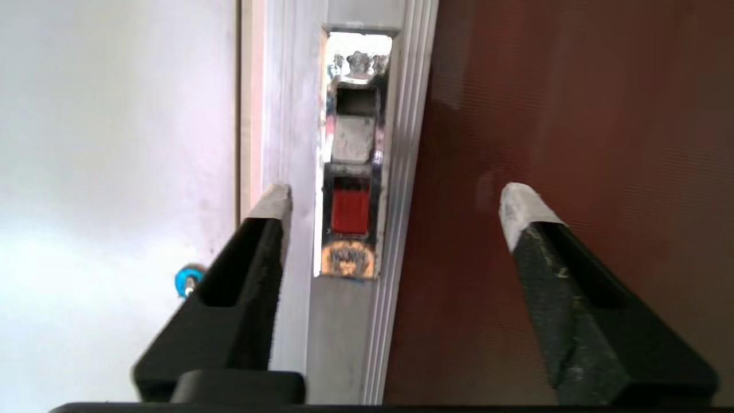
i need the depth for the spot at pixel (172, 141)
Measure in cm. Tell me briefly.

Roughly 39.5 cm.

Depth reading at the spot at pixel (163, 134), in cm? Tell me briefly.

It's roughly 39.4 cm from the lens.

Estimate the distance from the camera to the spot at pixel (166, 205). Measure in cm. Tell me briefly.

Close to 41.7 cm.

